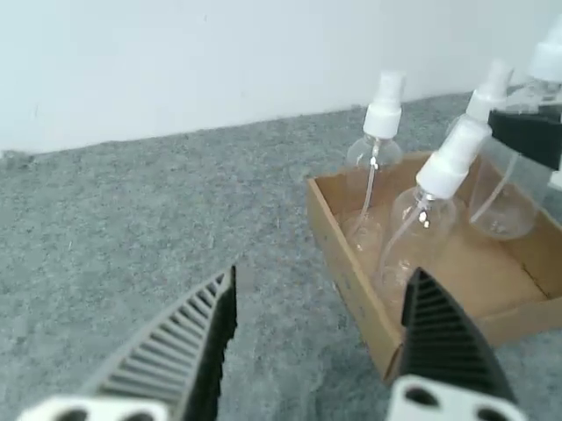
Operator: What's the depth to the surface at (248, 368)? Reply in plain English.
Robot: The surface at (248, 368) sits about 25.0 centimeters away.
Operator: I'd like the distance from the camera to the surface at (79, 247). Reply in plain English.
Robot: I'd say 32.2 centimeters.
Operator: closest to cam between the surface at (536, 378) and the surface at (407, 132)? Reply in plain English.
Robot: I'd say the surface at (536, 378).
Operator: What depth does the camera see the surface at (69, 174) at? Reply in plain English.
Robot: Around 38.4 centimeters.
